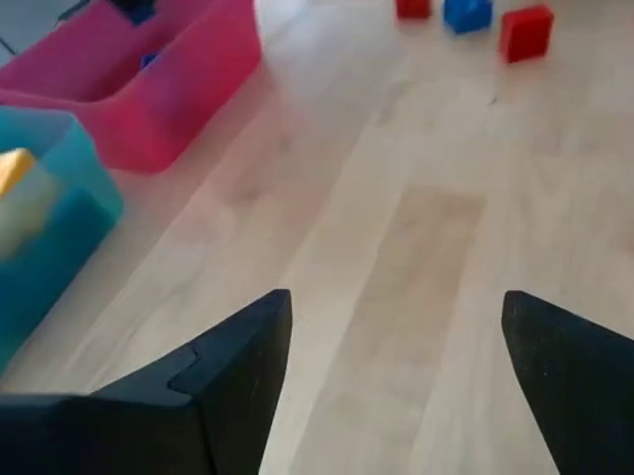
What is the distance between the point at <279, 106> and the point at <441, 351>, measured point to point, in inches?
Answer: About 9 inches, straight-line.
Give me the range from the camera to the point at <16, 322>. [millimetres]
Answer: 251 millimetres.
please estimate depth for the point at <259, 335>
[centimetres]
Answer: That's 8 centimetres.
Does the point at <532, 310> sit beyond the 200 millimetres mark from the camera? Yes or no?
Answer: no
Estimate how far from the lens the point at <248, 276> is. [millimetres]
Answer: 249 millimetres or so.
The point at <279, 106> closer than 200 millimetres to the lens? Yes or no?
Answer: no
